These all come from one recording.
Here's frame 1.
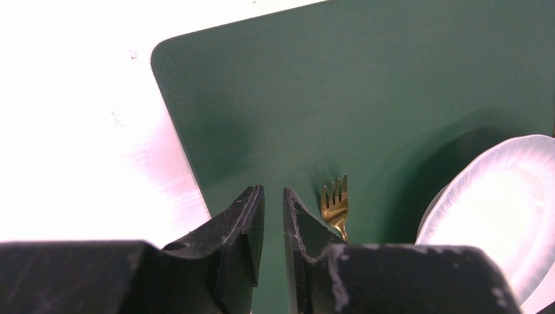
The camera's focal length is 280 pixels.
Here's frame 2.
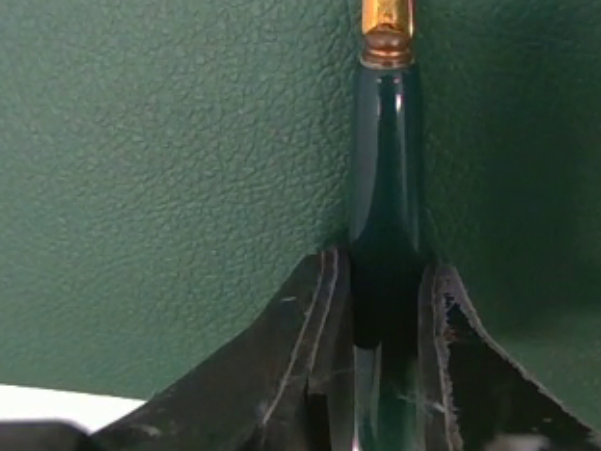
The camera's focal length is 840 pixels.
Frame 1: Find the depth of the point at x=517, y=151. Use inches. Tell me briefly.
9.8in.
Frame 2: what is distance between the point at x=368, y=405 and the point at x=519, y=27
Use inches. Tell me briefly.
I get 2.9in.
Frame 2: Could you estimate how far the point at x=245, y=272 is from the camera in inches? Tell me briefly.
Around 6.3in.
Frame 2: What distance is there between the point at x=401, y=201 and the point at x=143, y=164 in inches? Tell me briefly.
Close to 1.9in.
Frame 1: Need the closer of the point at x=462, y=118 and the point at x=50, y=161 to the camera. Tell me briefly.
The closer one is the point at x=50, y=161.
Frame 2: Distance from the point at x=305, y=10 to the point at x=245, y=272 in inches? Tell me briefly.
The distance is about 2.1in.
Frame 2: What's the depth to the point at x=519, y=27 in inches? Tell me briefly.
That's 5.0in.
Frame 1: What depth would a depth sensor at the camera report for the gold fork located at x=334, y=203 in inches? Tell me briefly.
8.9in, roughly.
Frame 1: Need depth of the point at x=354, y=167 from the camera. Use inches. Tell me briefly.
8.8in, roughly.
